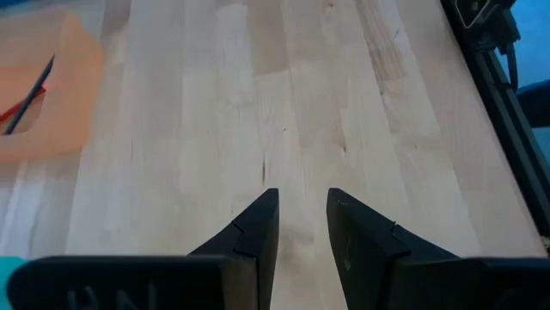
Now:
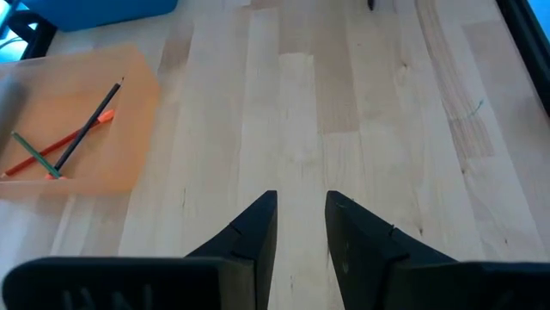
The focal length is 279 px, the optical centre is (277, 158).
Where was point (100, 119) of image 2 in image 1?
[44, 86]
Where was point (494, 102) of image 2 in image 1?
[409, 31]
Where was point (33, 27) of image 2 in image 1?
out of view
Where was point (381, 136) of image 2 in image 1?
[309, 71]
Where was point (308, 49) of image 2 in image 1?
[242, 0]
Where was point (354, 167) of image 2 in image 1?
[285, 101]
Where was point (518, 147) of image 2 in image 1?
[428, 67]
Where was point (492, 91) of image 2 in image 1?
[407, 21]
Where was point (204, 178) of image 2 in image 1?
[150, 129]
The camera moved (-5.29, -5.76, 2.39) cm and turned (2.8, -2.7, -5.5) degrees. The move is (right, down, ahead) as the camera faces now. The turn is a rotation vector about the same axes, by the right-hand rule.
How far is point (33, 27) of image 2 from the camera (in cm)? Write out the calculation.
Match in image 1: out of view, so can't triangulate
Depth by eye ≈ 51.2 cm
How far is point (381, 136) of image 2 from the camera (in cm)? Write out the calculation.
Match in image 1: (309, 71)
Lens distortion: small
Corrected for the turn = (309, 71) rotated by (-2.8, 2.7, 5.5) degrees = (329, 89)
Disparity in x = 329 - 381 = -52 px
Pixels from centre = 329 - 277 = 52 px
Depth = (focal length × move right - pixels from centre × move ahead) / disparity = (279 × (-5.29) - 52 × 2.39) / (-52) = (-1475.91 - 124.28) / (-52) = -1600.19 / (-52) = 30.8 cm
